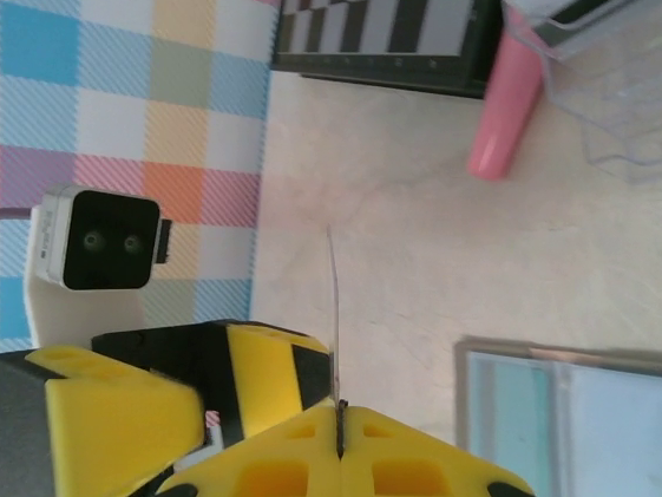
1. camera to pixel (378, 155) distance pls
It's 0.412 metres away.
2. So how far away from us is pixel (642, 244) in this picture?
Somewhere near 0.208 metres.
3. How far is pixel (162, 427) from me, looking through this camera?
0.123 metres, roughly.
4. Which of pixel (294, 76) and pixel (661, 210) is at the greater distance from the camera?
Pixel (294, 76), by depth.
